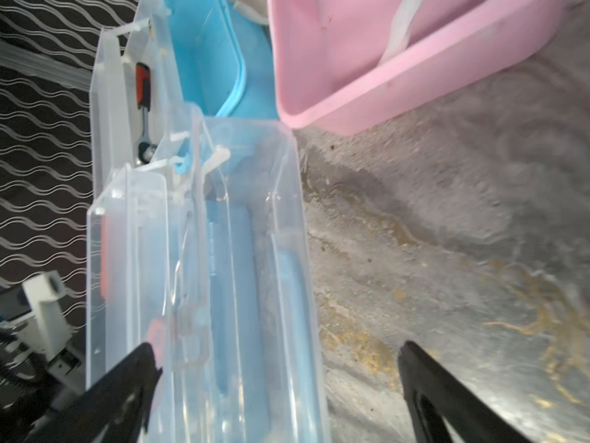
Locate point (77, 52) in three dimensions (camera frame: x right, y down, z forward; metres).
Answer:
(-0.533, -0.384, 0.567)

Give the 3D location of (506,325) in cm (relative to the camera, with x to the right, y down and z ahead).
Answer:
(12.1, 5.6, 15.1)

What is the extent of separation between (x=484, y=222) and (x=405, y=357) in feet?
0.350

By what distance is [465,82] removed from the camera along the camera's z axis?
160mm

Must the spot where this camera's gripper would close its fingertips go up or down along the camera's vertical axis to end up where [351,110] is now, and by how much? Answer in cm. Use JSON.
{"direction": "up", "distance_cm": 11.7}

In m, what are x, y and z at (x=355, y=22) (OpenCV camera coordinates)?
(0.052, -0.162, 0.217)

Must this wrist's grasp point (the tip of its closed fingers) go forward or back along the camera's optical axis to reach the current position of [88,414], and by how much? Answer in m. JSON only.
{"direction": "back", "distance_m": 0.034}

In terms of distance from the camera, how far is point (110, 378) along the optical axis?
73 mm

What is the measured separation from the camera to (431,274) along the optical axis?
17.7 cm

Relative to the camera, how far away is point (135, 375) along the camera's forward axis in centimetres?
8.0

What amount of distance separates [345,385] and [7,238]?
815mm

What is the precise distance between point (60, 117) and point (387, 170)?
89.9cm

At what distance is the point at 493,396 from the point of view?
0.155 meters

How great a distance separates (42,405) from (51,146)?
67.8 cm

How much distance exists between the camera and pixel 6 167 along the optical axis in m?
0.568

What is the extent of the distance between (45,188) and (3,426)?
60.4 cm

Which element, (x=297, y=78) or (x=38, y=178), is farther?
(x=38, y=178)

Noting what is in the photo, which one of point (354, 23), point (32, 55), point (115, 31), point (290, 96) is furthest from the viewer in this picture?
point (32, 55)

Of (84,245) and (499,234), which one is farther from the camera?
(84,245)

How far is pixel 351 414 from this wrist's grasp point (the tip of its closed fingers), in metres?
0.165

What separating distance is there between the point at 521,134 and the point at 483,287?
8.4 centimetres

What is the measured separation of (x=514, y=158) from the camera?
149mm

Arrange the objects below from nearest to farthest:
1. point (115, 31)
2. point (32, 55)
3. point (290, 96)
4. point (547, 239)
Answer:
point (547, 239), point (290, 96), point (115, 31), point (32, 55)

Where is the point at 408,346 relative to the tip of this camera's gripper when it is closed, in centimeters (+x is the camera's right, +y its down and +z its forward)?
(4.6, -0.7, -0.2)

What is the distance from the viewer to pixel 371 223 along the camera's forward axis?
206 mm

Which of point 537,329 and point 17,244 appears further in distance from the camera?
point 17,244

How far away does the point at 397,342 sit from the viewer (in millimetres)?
191
